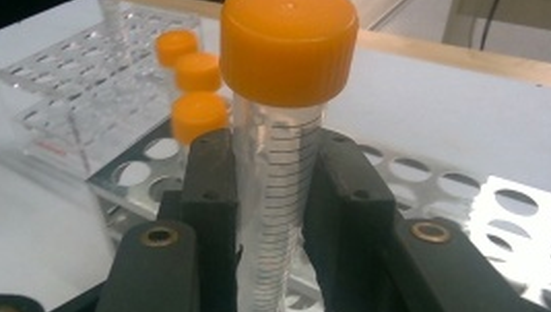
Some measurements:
Q1. Which is further off, the spot at pixel (60, 153) or the spot at pixel (506, 253)? Tell me briefly.
A1. The spot at pixel (60, 153).

Q2. How far is the spot at pixel (521, 273) to the spot at pixel (60, 153)? Tell me briefly.
A2. Around 293mm, point to point.

Q3. For this photo, is the spot at pixel (87, 244) or the spot at pixel (521, 273) closer to the camera? Answer in a sentence.
A3. The spot at pixel (521, 273) is in front.

Q4. Check whether the distance from the camera to the spot at pixel (442, 52) exceeds 300mm.
A4. Yep

Q5. Find which of the spot at pixel (252, 94) and the spot at pixel (25, 104) lies farther from the camera. Answer in a sentence.
A5. The spot at pixel (25, 104) is the more distant one.

